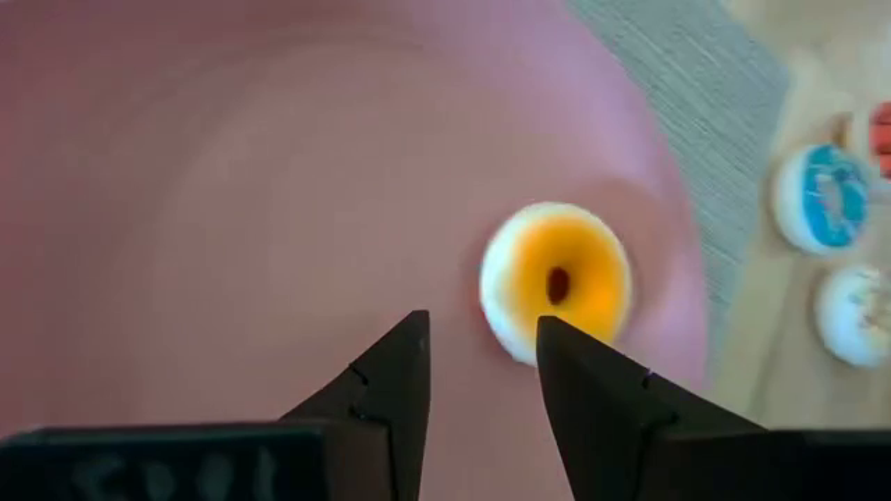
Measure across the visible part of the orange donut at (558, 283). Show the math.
Physical size ≈ 5.3 cm
Edge pixels: (481, 300), (625, 257)
Size in the image = √((625 - 481)² + (300 - 257)²) = 150 px
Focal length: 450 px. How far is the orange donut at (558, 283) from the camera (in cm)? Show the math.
Depth = focal length × physical size / size in the image = 450 × 5.3 / 150 = 15.9 cm
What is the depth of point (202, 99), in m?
0.122
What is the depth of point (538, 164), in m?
0.163
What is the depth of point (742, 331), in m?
0.203
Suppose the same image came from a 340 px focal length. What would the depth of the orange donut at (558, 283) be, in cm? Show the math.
Depth = focal length × physical size / size in the image = 340 × 5.3 / 150 = 12.0 cm
